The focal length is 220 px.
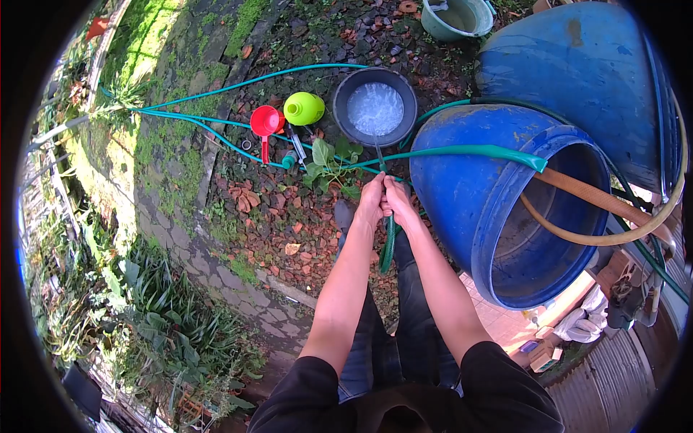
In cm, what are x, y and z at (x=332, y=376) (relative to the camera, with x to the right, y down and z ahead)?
(-3.9, 22.5, 26.5)

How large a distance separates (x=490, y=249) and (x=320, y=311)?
1.038 feet

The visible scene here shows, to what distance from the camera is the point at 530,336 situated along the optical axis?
56.48 inches

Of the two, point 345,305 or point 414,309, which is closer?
point 345,305

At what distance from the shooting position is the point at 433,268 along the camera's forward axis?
1.321ft

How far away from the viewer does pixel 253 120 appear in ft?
2.715

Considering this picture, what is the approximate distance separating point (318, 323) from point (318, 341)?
1.88 inches

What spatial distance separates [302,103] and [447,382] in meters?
0.947

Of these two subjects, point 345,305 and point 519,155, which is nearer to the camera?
point 519,155

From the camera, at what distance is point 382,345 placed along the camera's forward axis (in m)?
0.495

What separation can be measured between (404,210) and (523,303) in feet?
1.235

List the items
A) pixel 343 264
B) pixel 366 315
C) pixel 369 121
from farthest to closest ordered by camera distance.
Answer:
pixel 369 121
pixel 366 315
pixel 343 264

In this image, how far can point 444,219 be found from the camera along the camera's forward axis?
0.465 m

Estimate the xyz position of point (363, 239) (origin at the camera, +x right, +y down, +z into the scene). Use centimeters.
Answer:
(0.8, 3.7, 45.6)

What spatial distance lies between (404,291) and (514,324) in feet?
4.727

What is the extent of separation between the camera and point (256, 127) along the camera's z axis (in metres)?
0.862

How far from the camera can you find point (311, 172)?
0.845 meters

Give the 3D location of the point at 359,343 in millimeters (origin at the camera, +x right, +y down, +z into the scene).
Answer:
(0, 315, 515)

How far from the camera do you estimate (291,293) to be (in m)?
1.460

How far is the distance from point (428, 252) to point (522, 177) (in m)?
0.229

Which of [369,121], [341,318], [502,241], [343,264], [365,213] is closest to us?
[341,318]

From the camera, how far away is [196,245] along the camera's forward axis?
134.9cm

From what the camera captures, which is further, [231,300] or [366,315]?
[231,300]
